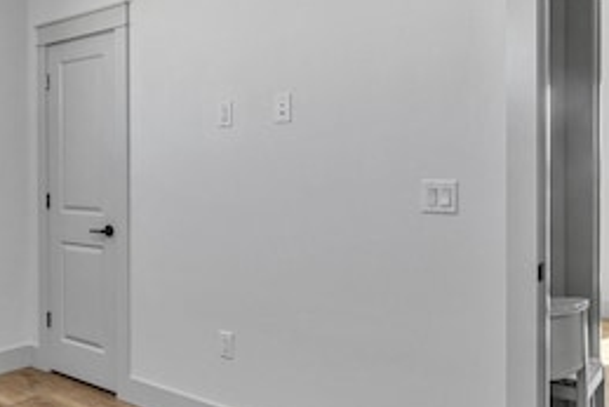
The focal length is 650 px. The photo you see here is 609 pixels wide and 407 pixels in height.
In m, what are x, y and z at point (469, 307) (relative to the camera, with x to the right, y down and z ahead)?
(0.54, 0.37, 2.57)

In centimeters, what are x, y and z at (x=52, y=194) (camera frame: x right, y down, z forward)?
(-157, -6, 384)

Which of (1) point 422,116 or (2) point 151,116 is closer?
(1) point 422,116

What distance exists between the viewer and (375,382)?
108 inches

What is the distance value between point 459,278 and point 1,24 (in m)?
2.97

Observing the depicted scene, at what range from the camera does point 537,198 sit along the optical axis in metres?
2.43

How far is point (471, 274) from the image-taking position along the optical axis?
8.40 ft

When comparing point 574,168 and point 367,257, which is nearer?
point 367,257

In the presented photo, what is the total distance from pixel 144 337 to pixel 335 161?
1446 mm

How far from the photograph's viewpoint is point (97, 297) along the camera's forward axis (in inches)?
143

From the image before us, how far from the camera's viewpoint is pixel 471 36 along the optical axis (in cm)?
254

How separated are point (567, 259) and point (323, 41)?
1569 mm

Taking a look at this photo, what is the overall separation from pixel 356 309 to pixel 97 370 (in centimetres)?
171

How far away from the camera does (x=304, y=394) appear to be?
292 centimetres

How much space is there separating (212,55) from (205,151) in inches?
18.4

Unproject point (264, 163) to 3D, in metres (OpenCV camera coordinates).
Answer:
(-0.20, -0.18, 2.99)

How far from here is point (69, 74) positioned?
3.73 metres

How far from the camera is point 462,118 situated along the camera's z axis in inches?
101

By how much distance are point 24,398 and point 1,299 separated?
0.70m

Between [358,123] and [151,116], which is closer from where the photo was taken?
[358,123]

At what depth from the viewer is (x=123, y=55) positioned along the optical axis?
3.44 m
